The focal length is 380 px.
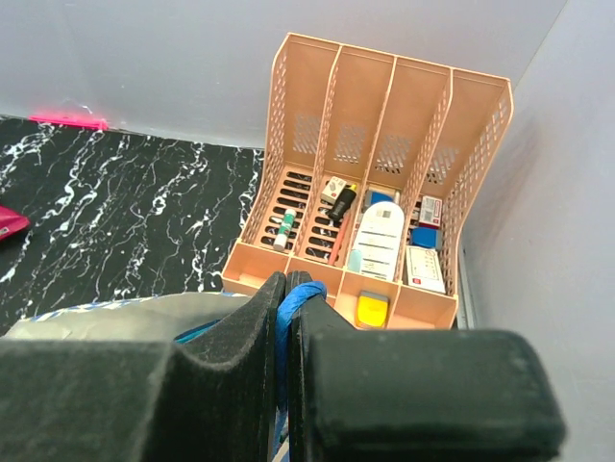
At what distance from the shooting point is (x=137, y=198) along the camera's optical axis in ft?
2.267

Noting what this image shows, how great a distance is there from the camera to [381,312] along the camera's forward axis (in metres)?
0.541

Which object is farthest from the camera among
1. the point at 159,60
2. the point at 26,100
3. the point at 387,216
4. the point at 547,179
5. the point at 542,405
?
the point at 26,100

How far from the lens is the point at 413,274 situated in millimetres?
565

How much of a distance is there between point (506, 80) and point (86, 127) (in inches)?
31.22

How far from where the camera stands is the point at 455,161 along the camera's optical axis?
0.645 meters

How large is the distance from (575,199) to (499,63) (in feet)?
1.003

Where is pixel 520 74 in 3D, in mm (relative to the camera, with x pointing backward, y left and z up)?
(-634, -360, 271)

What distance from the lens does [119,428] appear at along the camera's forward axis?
3.0 centimetres

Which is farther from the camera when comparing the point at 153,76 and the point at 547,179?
the point at 153,76

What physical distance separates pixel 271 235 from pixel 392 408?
630mm

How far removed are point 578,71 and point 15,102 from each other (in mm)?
1014

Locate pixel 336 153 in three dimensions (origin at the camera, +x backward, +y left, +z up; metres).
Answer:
(-0.700, -0.053, 0.150)

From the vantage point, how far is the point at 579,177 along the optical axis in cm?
44.2

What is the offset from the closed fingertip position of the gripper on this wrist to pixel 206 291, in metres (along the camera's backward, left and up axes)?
(-0.445, 0.152, -0.072)

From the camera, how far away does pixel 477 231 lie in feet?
2.219

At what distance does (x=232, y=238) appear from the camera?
656 millimetres

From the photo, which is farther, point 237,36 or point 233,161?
point 233,161

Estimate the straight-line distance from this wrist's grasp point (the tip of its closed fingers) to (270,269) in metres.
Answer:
0.431

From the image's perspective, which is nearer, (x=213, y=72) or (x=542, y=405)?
(x=542, y=405)

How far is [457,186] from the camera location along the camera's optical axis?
642mm

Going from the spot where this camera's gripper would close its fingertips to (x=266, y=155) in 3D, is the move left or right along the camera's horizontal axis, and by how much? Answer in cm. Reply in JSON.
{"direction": "left", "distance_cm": 5.8}

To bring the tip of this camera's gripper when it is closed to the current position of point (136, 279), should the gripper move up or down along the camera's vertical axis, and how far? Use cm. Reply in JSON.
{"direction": "down", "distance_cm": 5.4}

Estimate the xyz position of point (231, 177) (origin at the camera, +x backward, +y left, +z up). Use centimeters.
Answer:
(-74.0, 15.1, 11.1)

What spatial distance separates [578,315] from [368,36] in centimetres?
50.2

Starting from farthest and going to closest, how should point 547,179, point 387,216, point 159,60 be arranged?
point 159,60, point 387,216, point 547,179

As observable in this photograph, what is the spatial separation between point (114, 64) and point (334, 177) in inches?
18.27
